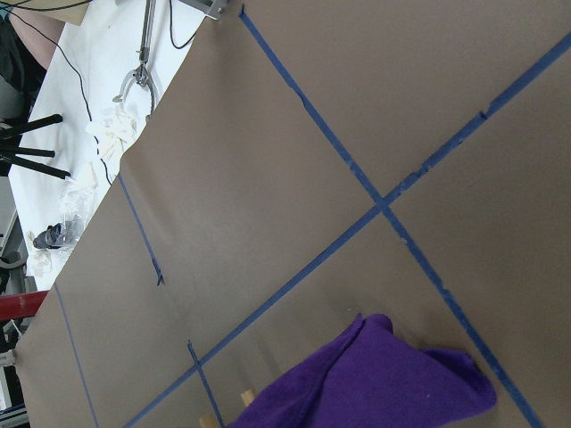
delta depth point (22, 175) vs point (454, 197) (centimeters)? Number only. 103.3
point (9, 149) vs point (534, 121), which is further away point (9, 149)
For point (358, 336) and point (569, 165), which is farther from the camera? point (358, 336)
please estimate depth for point (411, 56)
(Unit: centimeters) Number only. 41.2
